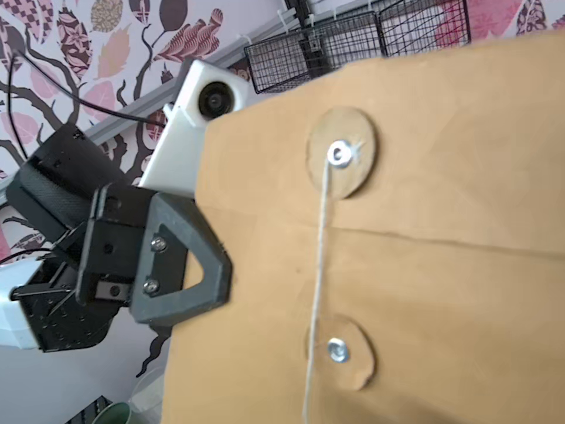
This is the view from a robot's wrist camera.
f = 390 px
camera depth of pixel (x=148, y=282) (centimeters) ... 20
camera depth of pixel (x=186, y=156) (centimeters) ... 23
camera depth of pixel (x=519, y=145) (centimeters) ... 8
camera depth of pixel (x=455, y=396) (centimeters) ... 9
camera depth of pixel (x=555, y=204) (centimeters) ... 8
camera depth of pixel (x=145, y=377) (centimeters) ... 82
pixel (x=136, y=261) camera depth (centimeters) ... 21
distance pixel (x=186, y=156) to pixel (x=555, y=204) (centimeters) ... 19
